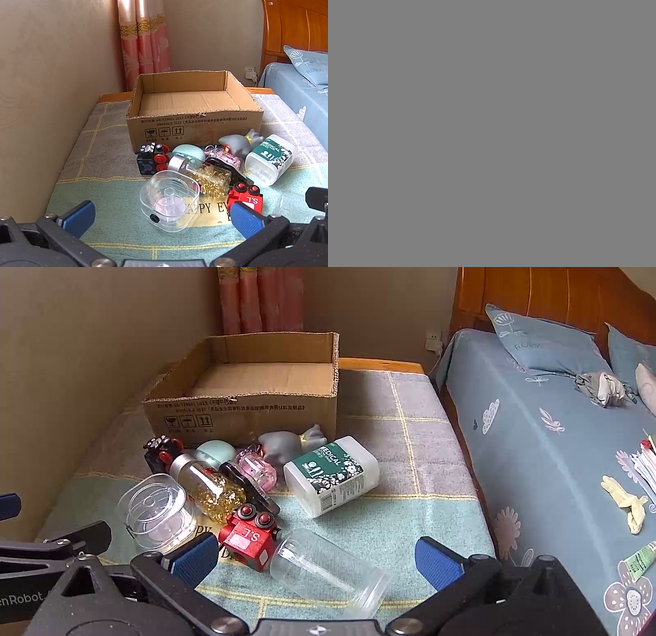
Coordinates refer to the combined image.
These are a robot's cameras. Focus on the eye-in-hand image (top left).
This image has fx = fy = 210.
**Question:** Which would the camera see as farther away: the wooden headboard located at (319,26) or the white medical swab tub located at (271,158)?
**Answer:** the wooden headboard

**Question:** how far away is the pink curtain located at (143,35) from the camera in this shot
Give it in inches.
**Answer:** 31.0 inches

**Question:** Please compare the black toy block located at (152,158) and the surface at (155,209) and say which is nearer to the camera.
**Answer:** the surface at (155,209)

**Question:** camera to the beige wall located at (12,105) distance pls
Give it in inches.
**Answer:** 9.5 inches

